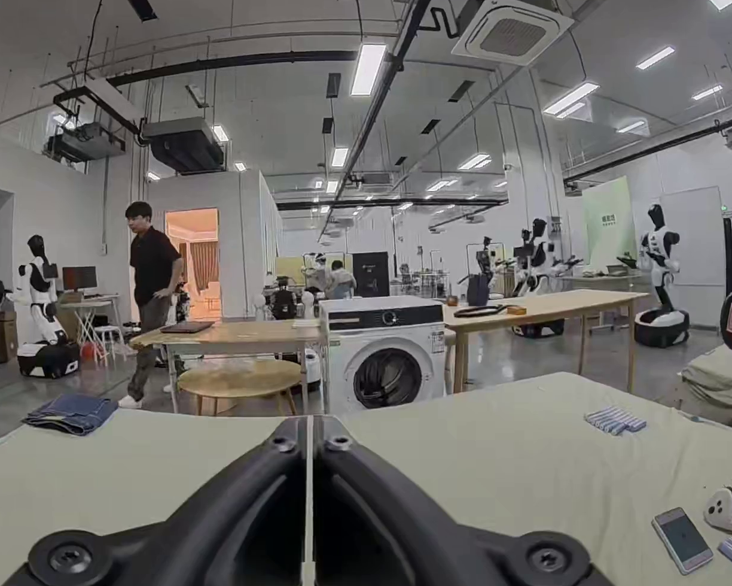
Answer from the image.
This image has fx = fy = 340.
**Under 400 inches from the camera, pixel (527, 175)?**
yes

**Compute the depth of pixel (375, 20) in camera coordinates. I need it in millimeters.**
Relative to the camera, pixel (375, 20) sits at a depth of 4451 millimeters.

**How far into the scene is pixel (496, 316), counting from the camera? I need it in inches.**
Along the camera's viewing axis, pixel (496, 316) is 73.4 inches out.

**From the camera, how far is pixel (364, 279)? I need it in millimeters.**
From the viewpoint of this photo, pixel (364, 279) is 8419 millimeters away.

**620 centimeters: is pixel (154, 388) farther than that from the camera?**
no

